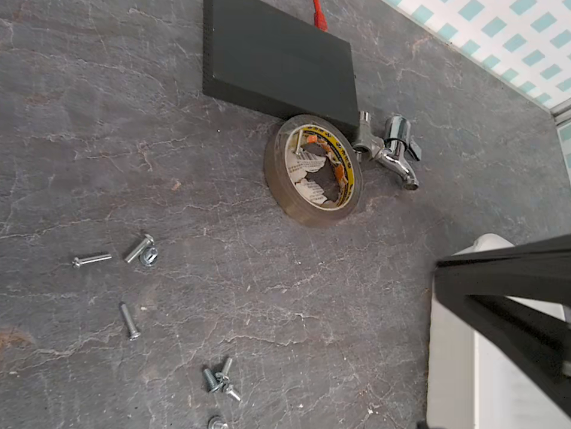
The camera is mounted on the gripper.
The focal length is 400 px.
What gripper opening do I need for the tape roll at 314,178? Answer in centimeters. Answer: Looks like 9.7 cm.
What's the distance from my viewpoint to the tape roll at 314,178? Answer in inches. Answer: Approximately 15.1 in.
